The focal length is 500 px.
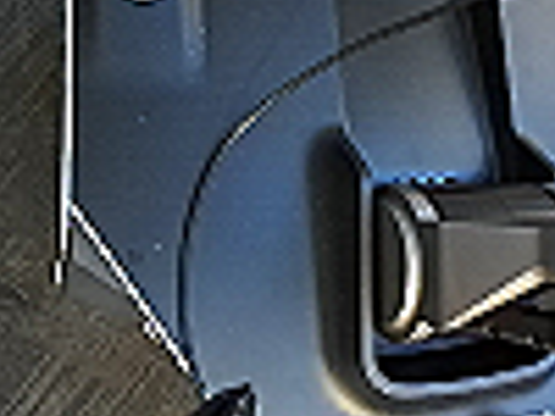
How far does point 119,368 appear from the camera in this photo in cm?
72.8

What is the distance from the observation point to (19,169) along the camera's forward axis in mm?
698

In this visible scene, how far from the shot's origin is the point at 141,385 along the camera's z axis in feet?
2.410

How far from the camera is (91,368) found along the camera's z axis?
0.720 meters

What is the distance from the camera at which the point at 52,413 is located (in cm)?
71.0

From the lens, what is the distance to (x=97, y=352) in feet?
2.365

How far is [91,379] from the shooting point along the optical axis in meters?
0.720

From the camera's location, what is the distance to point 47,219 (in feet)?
2.302

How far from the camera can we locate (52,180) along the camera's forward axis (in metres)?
0.689
